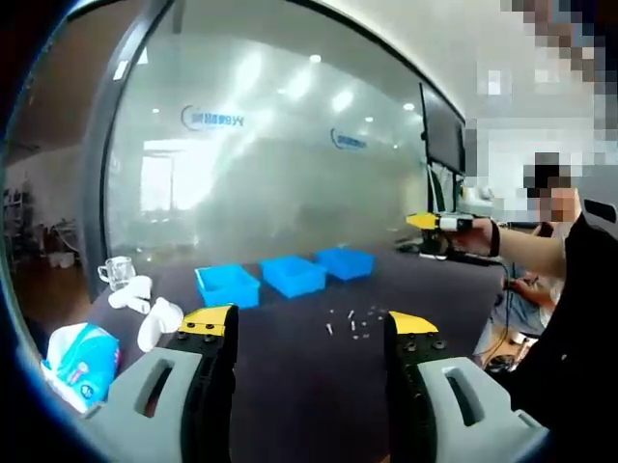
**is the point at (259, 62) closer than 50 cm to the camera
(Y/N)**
N

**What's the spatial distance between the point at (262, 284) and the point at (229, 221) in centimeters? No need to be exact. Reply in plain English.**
I get 28 cm.

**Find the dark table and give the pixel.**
(309, 347)

